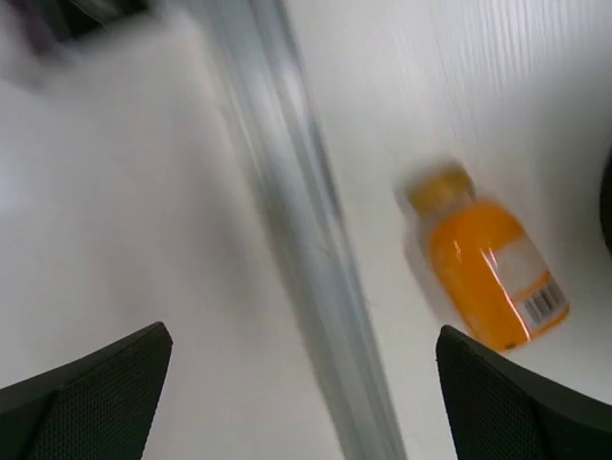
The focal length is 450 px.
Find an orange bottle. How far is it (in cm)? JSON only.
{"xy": [497, 281], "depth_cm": 24.9}
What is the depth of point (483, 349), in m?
0.12
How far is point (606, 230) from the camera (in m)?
0.29
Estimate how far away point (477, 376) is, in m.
0.11
